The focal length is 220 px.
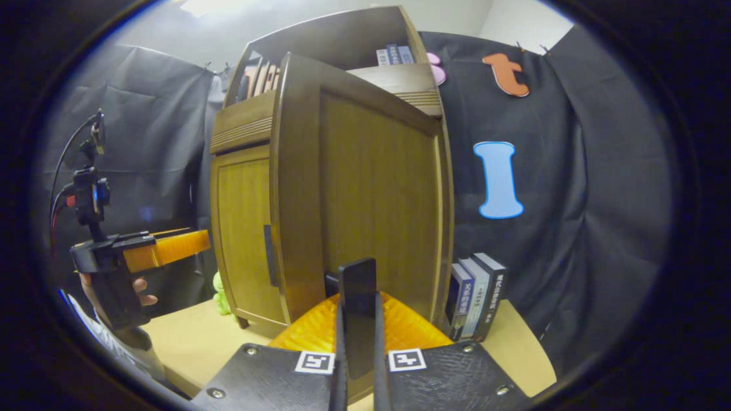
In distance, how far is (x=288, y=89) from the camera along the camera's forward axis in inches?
5.18

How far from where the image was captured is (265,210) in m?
0.41

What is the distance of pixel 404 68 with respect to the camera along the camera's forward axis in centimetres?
32.2

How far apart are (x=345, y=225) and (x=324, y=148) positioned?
77 mm

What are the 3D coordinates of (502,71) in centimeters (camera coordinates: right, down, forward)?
(58.6, -64.2, 57.4)

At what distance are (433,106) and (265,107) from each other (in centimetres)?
34.5

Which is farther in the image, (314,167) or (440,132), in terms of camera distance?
(440,132)

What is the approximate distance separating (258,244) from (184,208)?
21.12 inches

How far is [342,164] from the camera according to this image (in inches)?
7.13

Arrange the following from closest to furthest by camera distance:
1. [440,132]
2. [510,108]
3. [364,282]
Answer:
1. [364,282]
2. [440,132]
3. [510,108]

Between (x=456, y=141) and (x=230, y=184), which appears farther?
(x=456, y=141)

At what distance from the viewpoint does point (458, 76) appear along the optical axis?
0.64m

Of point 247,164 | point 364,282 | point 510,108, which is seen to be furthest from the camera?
point 510,108

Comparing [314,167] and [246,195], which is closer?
[314,167]

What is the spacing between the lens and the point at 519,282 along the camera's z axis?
0.60m

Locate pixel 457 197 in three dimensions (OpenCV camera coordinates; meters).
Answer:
(0.305, -0.029, 0.655)

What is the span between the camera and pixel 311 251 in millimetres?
155

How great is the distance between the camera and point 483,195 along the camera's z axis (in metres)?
0.63

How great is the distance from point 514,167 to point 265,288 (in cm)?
86.1

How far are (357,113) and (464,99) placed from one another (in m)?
0.69

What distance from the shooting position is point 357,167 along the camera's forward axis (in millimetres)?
194

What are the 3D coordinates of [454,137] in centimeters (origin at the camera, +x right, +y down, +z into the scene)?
(31.1, -27.0, 65.9)

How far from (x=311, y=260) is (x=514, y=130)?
82.3cm
